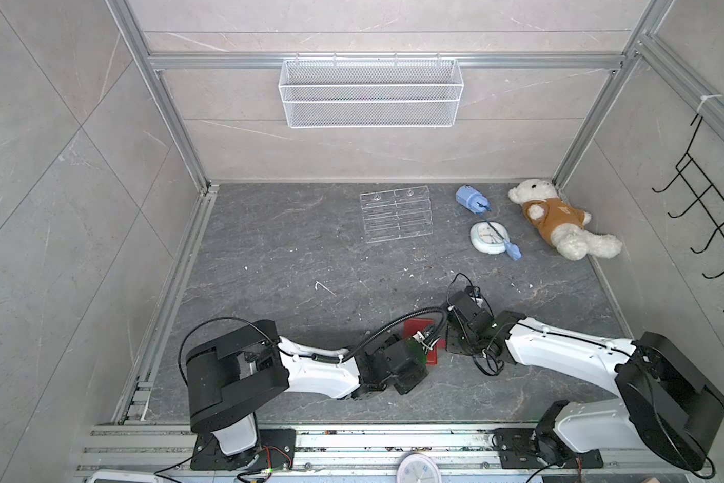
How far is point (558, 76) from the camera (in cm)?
99.2
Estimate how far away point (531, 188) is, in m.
1.111
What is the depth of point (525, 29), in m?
0.893
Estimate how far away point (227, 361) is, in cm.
48.1
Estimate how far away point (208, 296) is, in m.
0.972
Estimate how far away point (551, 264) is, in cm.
104.3
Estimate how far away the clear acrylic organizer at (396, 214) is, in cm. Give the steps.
Edges: (394, 189), (399, 238)
Physical span: about 14.2 cm
Apparent span = sqrt((399 - 394)^2 + (238 - 189)^2) = 49 px
Focal length: about 370 px
Distance from the camera = focal length * physical span / apparent span = 370 * 14.2 / 49 = 107.2 cm
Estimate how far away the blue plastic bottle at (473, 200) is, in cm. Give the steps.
Edges: (456, 190), (490, 209)
Physical span: about 11.6 cm
Apparent span = sqrt((490 - 456)^2 + (209 - 190)^2) = 39 px
Distance from the camera = focal length * physical span / apparent span = 370 * 11.6 / 39 = 110.1 cm
